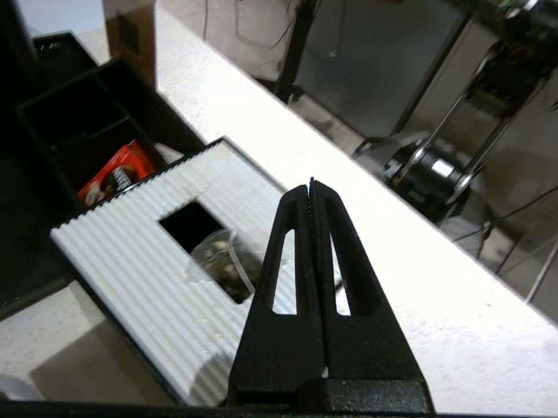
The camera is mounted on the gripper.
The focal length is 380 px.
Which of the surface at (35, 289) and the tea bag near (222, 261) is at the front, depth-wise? The tea bag near (222, 261).
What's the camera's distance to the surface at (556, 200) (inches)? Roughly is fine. ~53 inches.
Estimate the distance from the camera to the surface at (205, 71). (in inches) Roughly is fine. ~22 inches.
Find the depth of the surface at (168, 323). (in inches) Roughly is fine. ~7 inches.
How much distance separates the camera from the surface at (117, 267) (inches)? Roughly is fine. ~8 inches.
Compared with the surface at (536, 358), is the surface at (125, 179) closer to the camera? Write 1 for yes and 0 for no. 1
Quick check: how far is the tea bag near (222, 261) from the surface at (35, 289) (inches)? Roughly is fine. ~8 inches.
